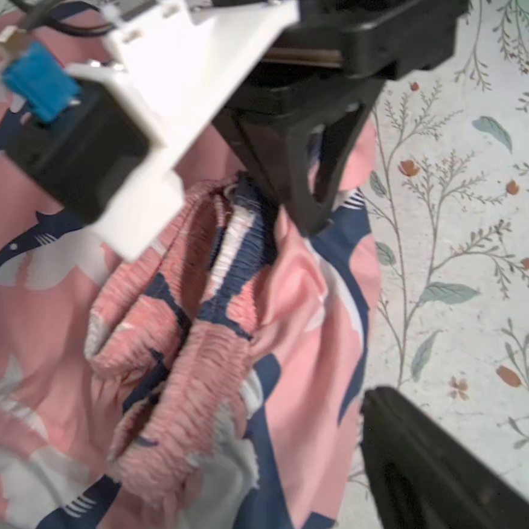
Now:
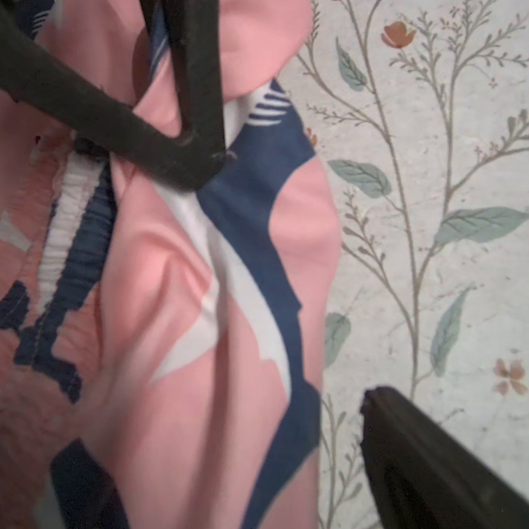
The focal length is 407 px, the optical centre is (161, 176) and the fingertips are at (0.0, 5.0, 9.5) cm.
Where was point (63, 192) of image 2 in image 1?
[230, 226]
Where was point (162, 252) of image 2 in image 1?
[303, 267]
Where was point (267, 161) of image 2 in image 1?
[350, 228]
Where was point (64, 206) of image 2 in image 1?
[230, 234]
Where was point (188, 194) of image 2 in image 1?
[306, 238]
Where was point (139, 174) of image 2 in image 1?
[292, 222]
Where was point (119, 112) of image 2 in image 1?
[299, 188]
